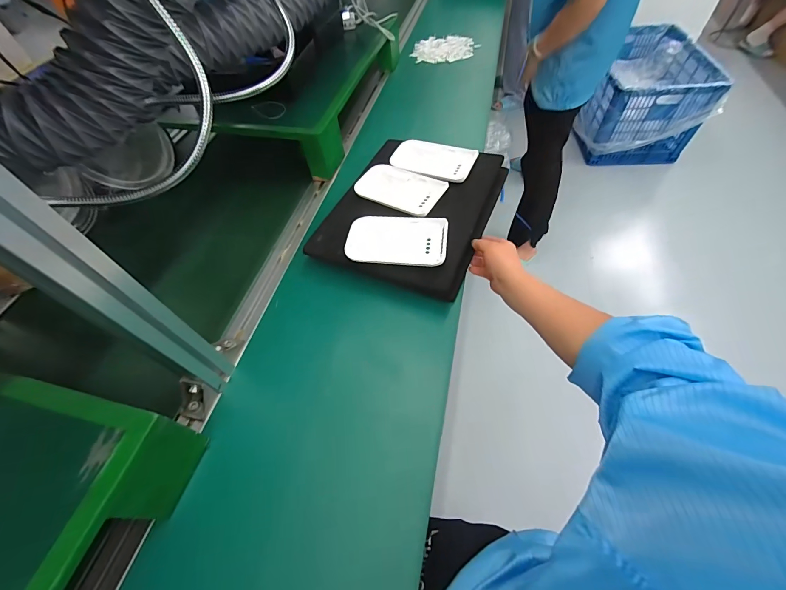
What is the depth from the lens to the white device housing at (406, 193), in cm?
60.0
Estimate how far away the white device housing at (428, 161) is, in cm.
64.0
